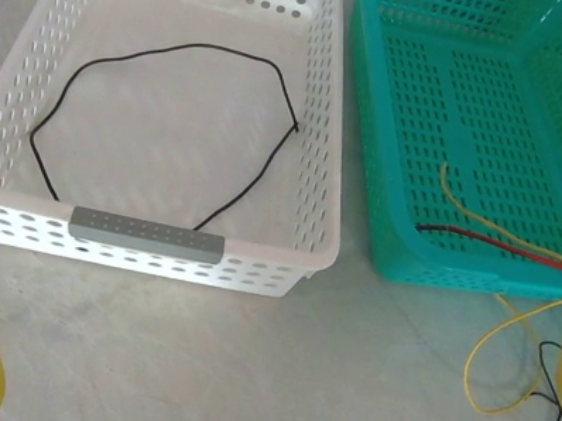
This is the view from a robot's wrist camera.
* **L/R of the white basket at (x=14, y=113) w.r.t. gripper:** left
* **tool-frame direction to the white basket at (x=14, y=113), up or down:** down
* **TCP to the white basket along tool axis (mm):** 245
